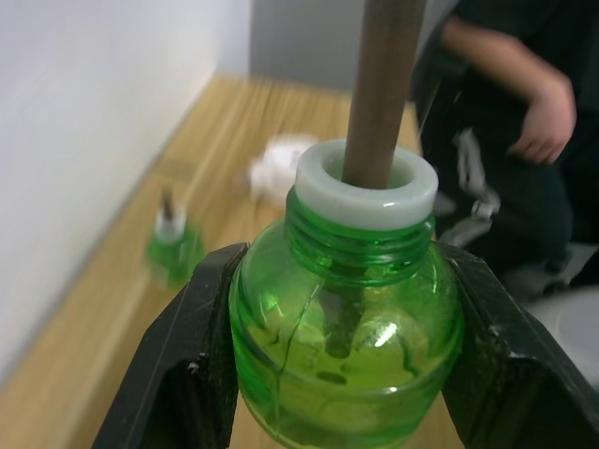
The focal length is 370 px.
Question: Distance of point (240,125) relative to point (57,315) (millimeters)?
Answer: 279 mm

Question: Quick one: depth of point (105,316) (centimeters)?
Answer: 26.9 cm

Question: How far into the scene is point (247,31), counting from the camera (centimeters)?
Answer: 67.6 cm

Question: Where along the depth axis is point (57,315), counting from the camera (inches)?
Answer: 10.6 in

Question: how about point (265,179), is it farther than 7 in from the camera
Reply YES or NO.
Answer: YES

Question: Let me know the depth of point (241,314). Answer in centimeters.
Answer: 6.7 cm

